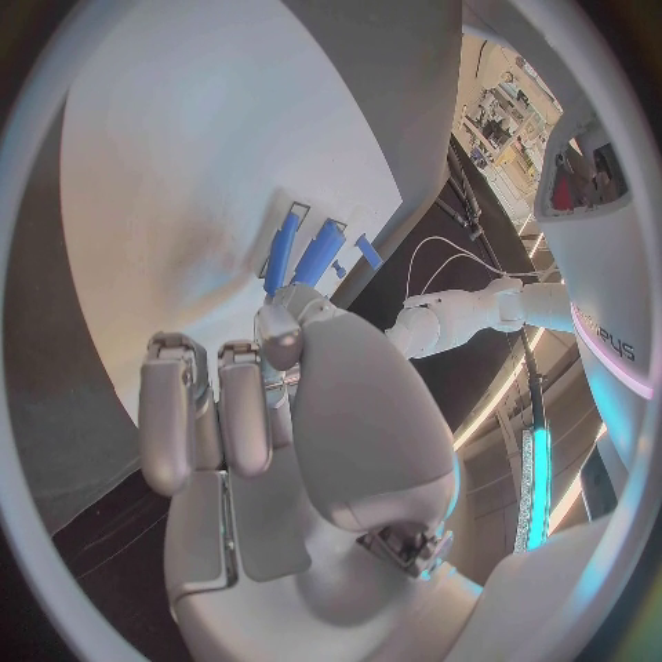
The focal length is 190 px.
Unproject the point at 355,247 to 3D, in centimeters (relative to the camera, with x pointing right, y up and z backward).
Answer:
(4.9, 10.4, -27.8)

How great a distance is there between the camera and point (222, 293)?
5.07 inches

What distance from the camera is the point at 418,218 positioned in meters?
0.558

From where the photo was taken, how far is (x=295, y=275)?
6.20 inches

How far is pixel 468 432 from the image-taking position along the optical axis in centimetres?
172.7

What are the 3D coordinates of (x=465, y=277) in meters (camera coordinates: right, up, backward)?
(0.558, 0.164, -0.595)

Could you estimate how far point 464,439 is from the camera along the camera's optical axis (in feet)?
5.700

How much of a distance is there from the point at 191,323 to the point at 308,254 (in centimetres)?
10.3

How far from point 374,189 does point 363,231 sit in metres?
0.067

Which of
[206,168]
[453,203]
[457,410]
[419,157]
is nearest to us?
[206,168]

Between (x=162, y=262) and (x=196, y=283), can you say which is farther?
(x=196, y=283)

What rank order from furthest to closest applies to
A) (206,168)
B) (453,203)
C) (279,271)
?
1. (453,203)
2. (279,271)
3. (206,168)

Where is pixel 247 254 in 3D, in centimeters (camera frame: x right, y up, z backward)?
(-5.5, 4.3, -12.2)

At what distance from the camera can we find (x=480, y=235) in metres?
0.521

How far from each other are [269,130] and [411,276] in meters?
0.718

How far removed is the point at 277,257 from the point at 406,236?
669 mm

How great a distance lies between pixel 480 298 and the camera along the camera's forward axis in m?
0.362

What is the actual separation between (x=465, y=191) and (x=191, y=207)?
31.59 inches

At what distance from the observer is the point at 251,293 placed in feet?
0.527

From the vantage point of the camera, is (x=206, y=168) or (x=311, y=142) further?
(x=311, y=142)

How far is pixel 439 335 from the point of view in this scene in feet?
1.181

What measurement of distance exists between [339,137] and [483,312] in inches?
18.20

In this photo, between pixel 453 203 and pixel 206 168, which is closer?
pixel 206 168
